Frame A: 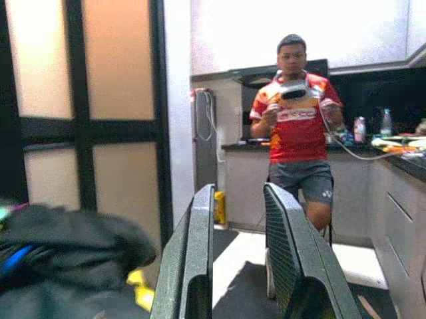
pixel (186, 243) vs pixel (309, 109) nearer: Pixel (186, 243).
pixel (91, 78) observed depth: 87.3 centimeters.
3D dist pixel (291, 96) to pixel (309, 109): 11.7 centimeters.
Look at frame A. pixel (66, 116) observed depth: 82.0 centimeters.
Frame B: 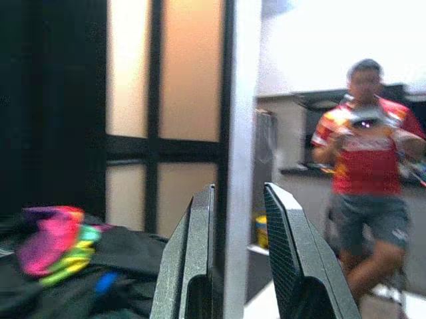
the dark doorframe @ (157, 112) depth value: 90.9 centimeters.
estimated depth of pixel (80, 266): 22.2 centimeters.
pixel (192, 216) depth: 8.5 centimeters.
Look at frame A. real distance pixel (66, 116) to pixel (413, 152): 130.7 centimeters.
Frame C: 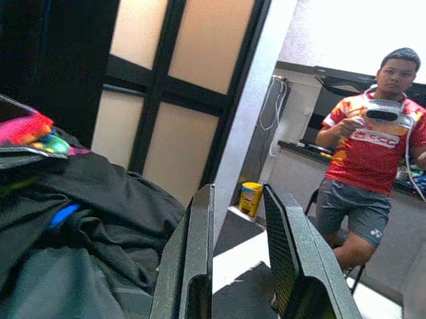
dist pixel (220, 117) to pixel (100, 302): 95.8 centimeters.
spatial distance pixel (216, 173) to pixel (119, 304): 98.0 centimeters.
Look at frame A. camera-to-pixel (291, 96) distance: 145.8 centimeters.
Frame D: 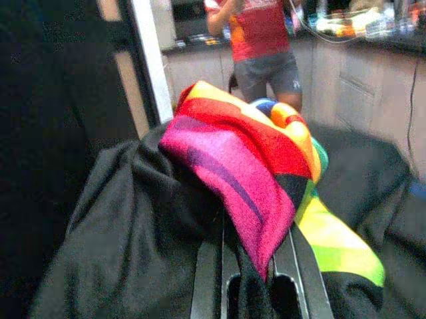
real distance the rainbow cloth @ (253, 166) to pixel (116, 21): 92.6 centimeters.
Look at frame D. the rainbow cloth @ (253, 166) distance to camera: 8.1 centimeters.
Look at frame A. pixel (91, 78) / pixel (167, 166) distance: 43.7 centimeters.
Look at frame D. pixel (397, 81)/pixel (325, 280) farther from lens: Pixel (397, 81).
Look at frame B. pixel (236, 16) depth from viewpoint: 110.3 centimeters.
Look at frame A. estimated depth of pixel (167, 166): 112.5 centimeters.
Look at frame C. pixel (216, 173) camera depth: 113.7 centimeters.
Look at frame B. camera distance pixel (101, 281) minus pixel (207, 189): 11.5 centimeters.
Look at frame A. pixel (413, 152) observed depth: 111.0 centimeters.
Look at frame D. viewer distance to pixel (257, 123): 8.5 centimeters.
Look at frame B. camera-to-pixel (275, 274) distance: 8.6 centimeters.
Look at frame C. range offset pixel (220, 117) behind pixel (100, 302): 92.6 centimeters.
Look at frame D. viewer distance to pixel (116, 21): 83.8 centimeters.
